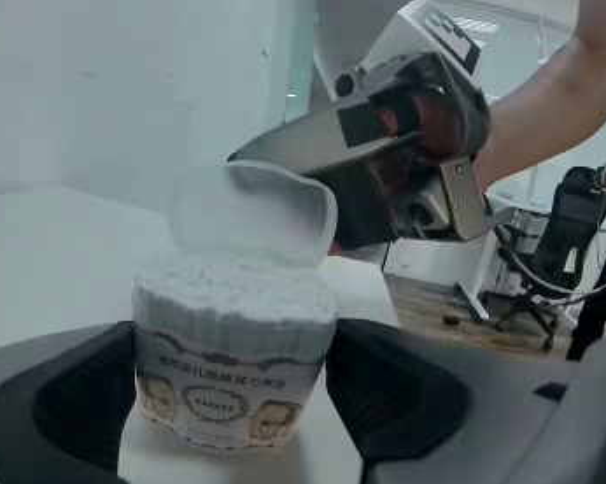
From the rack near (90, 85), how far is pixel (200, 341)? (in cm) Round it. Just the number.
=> no rack in view
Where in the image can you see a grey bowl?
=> no grey bowl visible
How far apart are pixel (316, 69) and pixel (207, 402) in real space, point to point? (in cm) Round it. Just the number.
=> 255
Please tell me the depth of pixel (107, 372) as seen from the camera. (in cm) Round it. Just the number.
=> 6
